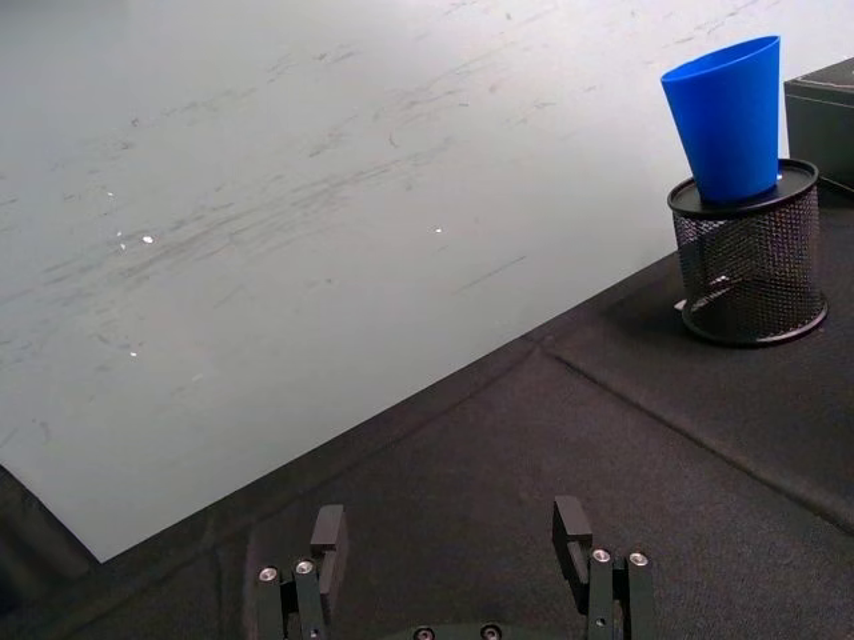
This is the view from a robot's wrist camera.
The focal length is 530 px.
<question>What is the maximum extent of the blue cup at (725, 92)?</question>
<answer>The longest measurement of the blue cup at (725, 92) is around 9 cm.</answer>
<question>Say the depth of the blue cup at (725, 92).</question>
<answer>In this image, the depth of the blue cup at (725, 92) is roughly 29 cm.</answer>
